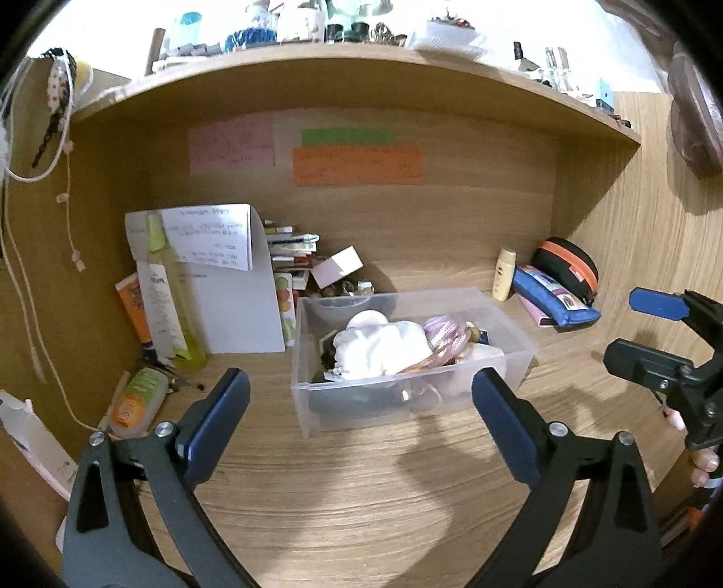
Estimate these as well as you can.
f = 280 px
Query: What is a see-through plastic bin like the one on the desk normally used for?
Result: Storing and organizing small items
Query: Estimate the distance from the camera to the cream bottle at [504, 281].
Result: I'd say 0.481 metres.
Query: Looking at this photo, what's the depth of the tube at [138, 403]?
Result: Somewhere near 0.229 metres.
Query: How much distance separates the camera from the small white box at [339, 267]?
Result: I'd say 0.400 metres.
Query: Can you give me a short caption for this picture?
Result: Robot grippers face a cluttered wooden desk nook with a clear storage bin.
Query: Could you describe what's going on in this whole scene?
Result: A wooden desk nook with a curved shelf above holds a clear plastic bin of soft items, surrounded by bottles, papers, pouches and other odds and ends. Dark gripper jaws with blue pads reach in from the bottom of the view, and another gripper is visible at the right.
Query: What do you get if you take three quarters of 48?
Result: Three quarters of 48 is 36.
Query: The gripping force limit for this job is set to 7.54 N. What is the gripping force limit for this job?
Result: 7.54 N
